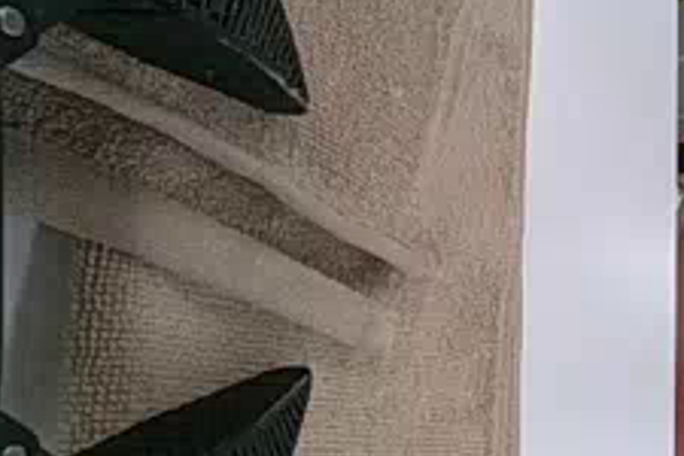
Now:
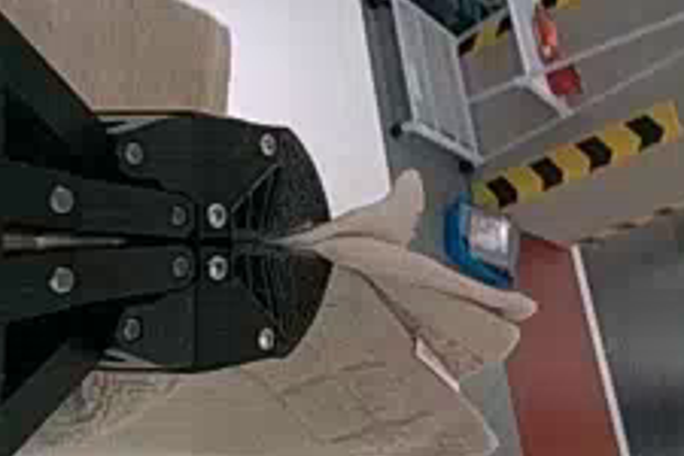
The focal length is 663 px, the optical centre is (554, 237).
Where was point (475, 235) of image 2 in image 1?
hidden
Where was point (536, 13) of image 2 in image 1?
out of view
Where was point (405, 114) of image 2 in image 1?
hidden
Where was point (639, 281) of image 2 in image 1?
out of view
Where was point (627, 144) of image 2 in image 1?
out of view
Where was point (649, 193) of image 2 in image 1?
out of view
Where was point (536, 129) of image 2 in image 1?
out of view
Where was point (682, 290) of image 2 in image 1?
out of view
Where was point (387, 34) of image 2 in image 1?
out of view
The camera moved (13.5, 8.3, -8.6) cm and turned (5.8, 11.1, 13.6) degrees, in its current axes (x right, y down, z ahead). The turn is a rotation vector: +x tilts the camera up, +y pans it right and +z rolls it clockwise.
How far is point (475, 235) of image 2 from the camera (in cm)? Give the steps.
Match in image 1: hidden, so can't triangulate
Depth by eye ~ 218.3 cm
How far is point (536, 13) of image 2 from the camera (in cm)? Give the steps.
Match in image 1: out of view, so can't triangulate
Depth by eye ~ 216.7 cm
